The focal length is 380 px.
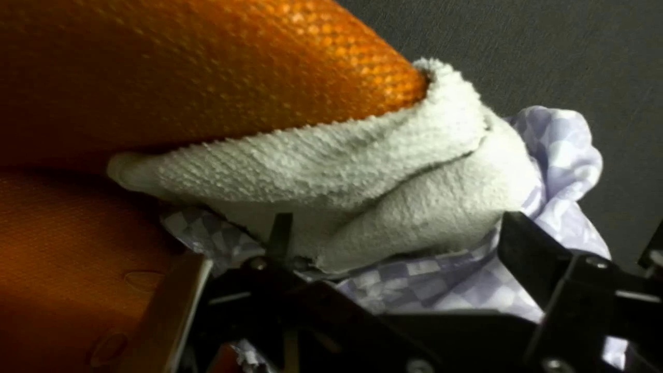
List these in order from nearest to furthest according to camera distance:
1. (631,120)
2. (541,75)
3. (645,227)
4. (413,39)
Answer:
(413,39) → (541,75) → (631,120) → (645,227)

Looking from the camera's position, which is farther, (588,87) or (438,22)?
(588,87)

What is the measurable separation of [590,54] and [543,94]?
7.88 inches

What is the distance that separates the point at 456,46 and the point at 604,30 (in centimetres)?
53.2

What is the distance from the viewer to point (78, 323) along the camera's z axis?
0.441 metres

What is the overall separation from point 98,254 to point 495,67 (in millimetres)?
1007

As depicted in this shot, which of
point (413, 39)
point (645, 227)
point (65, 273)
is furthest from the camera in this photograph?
point (645, 227)

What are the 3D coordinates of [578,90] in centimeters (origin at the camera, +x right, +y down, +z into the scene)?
(74.1, -29.5, 115.3)

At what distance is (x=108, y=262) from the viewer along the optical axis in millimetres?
436

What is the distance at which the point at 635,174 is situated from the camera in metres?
1.353

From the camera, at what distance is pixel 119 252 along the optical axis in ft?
1.439

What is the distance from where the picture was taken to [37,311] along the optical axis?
0.417 m

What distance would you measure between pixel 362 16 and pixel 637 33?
94.4cm

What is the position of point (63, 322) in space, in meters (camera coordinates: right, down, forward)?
(-0.307, 0.153, 0.434)

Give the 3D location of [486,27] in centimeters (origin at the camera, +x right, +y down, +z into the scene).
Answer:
(39.5, -41.8, 98.6)

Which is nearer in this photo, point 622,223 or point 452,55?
point 452,55

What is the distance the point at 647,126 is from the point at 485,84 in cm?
72.8

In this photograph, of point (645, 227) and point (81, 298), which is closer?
point (81, 298)

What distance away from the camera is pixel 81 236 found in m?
0.411

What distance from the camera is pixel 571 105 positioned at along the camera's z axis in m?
1.157

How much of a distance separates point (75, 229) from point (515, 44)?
1.081 meters

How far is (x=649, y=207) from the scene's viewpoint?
1435 millimetres

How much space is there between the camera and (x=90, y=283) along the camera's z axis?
43.4cm
